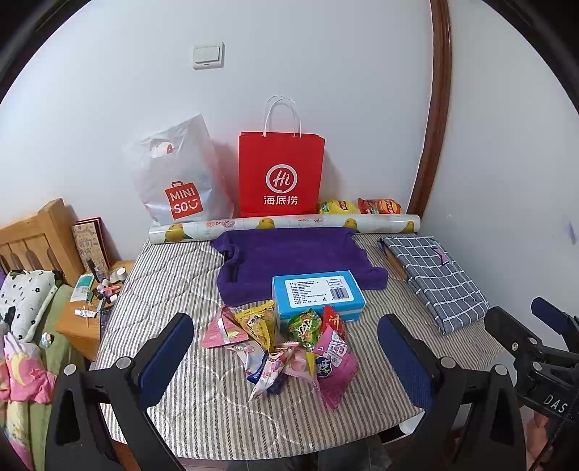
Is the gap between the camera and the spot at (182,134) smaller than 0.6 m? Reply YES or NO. YES
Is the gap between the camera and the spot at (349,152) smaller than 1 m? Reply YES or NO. YES
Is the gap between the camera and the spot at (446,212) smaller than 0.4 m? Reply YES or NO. NO
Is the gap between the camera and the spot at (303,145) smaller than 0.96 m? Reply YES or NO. YES
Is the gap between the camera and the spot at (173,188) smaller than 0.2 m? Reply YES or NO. NO
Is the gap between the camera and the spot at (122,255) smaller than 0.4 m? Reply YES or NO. NO
